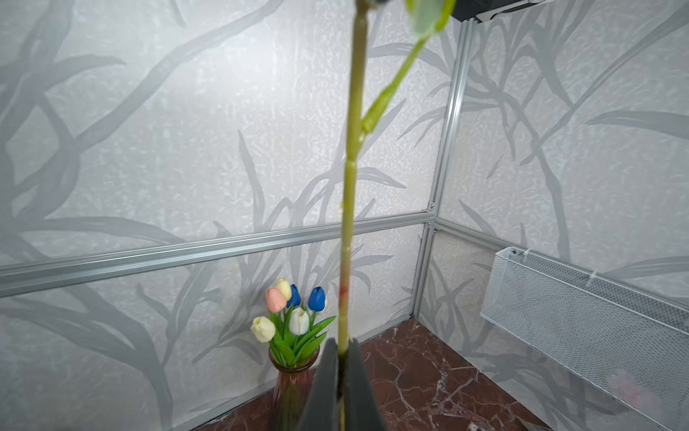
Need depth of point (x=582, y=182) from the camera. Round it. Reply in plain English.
Seen from the camera, point (x=582, y=182) lies at a depth of 56 cm.
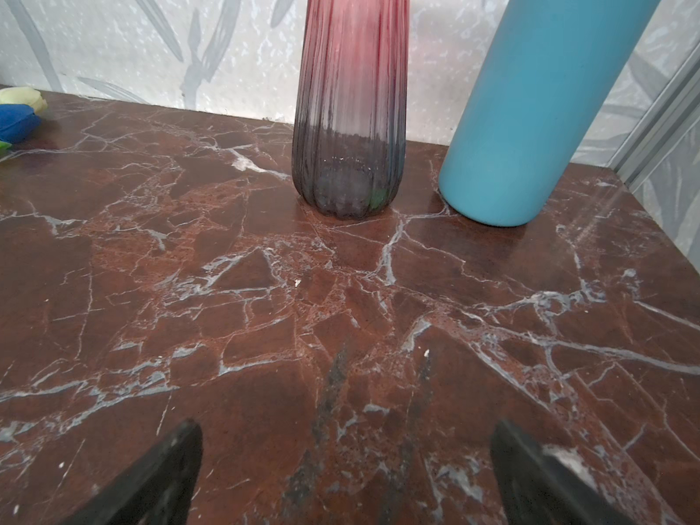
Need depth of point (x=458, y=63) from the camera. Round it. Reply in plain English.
Seen from the camera, point (x=458, y=63) lies at a depth of 36 cm.
